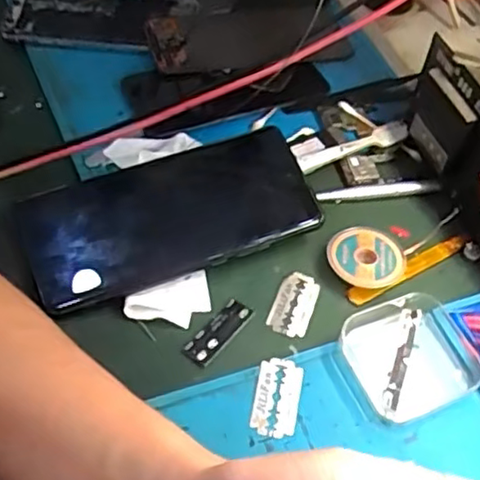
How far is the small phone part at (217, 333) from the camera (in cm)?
34.9
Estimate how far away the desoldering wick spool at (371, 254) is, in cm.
38.2
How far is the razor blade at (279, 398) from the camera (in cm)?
32.9
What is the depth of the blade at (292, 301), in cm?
36.8
